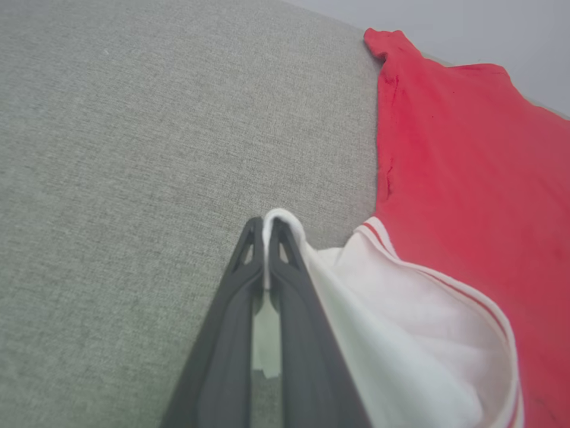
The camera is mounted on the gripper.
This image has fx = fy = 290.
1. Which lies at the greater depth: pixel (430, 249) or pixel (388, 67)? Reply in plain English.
I think pixel (388, 67).
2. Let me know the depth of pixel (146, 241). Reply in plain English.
5.4 inches or so.
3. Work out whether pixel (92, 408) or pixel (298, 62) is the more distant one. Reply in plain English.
Pixel (298, 62) is more distant.
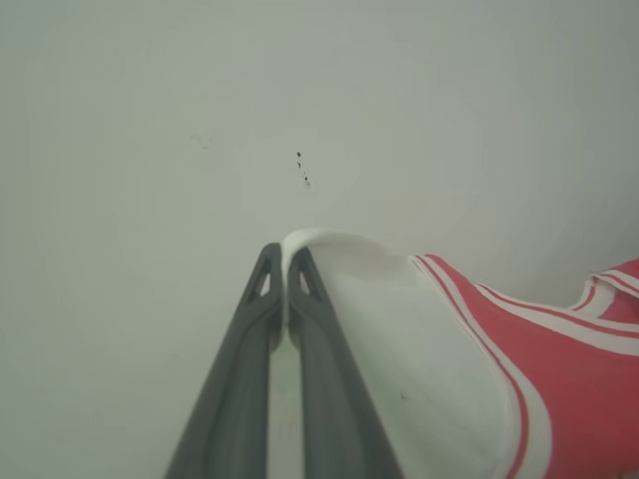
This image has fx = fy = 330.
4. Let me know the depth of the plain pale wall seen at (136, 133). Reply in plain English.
13.3 inches or so.
